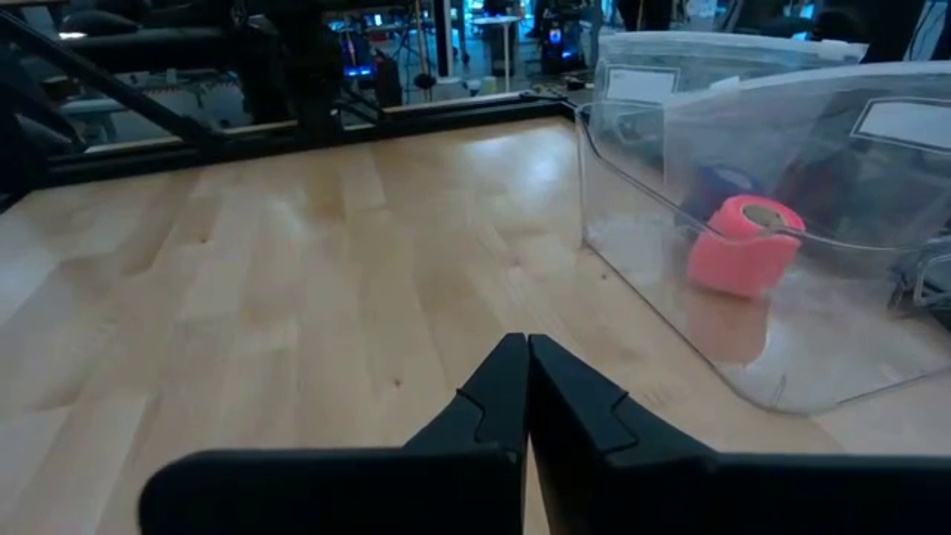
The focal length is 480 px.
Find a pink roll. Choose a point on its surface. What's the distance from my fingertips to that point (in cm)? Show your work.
Where the fingertips would meet: at (525, 352), depth ≈ 10.9 cm
Pink roll: at (740, 257), depth ≈ 31.5 cm
Ahead = object depth - fingertip depth = 31.5 - 10.9 = 20.6 cm
Right of the fingertips ≈ 16.1 cm
Down from the fingertips ≈ -2.6 cm
Distance = sqrt(ahead^2 + right^2 + down^2) = sqrt(20.6^2 + 16.1^2 + (-2.6)^2) = 26.3 cm
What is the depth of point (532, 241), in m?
0.420
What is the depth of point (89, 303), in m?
0.373
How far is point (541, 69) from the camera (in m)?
4.907
